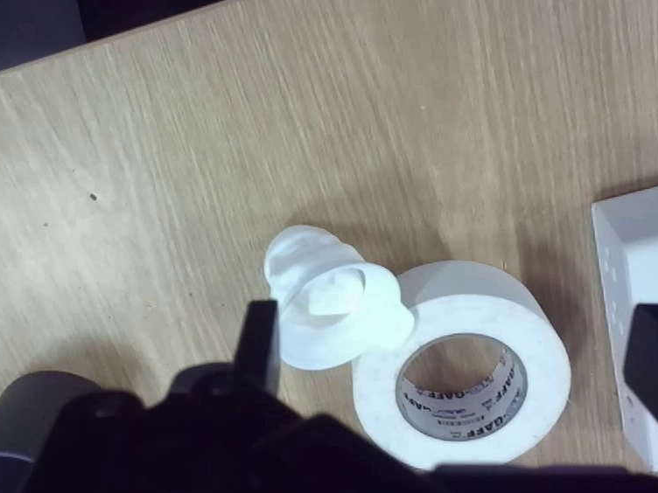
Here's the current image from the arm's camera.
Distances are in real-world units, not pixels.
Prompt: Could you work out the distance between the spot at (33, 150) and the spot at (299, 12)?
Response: 18.7 cm

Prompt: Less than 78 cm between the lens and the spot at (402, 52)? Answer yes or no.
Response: yes

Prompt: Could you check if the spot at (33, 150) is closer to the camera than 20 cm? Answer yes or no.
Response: no

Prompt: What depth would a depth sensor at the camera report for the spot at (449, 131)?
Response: 38.6 cm

